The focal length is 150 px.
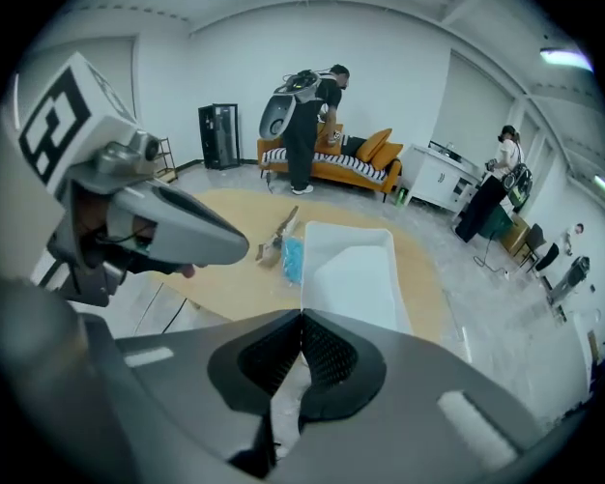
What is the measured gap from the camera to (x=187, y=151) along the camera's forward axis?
2.164 metres

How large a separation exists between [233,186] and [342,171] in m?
1.320

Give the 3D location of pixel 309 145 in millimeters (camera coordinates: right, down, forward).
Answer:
(69, -926, 1249)

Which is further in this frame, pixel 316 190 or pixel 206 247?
pixel 316 190

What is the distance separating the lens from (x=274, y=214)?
0.496 metres

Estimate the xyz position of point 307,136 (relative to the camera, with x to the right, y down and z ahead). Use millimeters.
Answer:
(49, -972, 1176)

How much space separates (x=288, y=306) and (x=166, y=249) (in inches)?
9.37

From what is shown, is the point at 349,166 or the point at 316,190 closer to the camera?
the point at 349,166

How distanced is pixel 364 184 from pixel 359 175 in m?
0.125

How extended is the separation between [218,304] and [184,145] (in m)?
3.363

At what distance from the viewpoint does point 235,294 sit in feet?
0.912

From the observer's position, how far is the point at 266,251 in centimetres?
36.3

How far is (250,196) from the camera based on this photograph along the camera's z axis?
1.914ft

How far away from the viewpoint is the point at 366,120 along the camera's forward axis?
1527mm

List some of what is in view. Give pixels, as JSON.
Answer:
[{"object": "white tray", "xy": [355, 274]}]

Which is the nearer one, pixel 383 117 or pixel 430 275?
pixel 430 275

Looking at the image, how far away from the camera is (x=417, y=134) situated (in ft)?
4.661

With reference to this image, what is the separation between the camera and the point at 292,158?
1328mm
